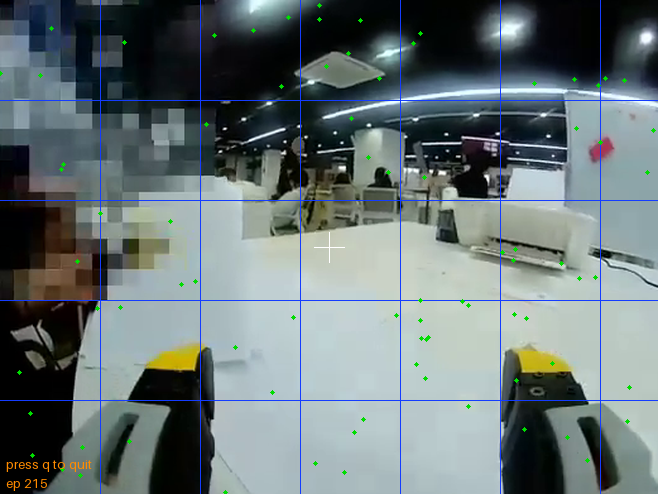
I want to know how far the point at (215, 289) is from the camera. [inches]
8.6 inches
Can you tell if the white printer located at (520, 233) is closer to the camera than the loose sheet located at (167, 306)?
no
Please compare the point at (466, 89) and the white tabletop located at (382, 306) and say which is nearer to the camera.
the white tabletop located at (382, 306)
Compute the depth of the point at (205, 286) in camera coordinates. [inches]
8.5 inches
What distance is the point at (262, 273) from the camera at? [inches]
19.0 inches
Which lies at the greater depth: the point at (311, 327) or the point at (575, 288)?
the point at (575, 288)
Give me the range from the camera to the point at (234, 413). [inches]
6.5 inches
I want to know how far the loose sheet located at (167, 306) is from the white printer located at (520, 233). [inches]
30.1 inches
